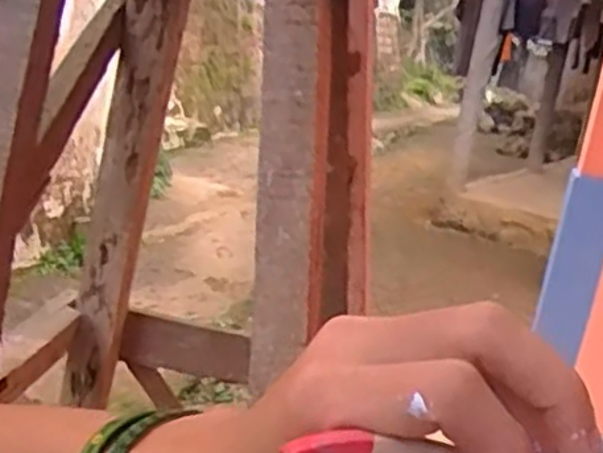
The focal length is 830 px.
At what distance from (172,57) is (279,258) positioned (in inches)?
14.33

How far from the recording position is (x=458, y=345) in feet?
0.800

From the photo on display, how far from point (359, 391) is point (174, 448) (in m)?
0.108

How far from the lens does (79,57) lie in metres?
0.805

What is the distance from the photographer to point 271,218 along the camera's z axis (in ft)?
1.824

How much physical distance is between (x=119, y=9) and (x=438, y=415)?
2.264ft

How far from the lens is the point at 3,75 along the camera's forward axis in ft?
1.923

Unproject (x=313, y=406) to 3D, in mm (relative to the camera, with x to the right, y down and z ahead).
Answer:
(3, 54, 246)

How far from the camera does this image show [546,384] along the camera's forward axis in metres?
0.241

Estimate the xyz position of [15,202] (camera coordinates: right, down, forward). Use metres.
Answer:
(-0.208, -0.016, 0.602)

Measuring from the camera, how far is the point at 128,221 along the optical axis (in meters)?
0.887

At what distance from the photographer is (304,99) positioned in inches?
22.00

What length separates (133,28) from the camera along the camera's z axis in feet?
2.723

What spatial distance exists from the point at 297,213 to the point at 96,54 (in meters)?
0.362

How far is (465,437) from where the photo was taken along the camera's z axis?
0.738 ft

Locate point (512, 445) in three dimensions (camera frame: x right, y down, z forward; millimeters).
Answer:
(59, 62, 228)
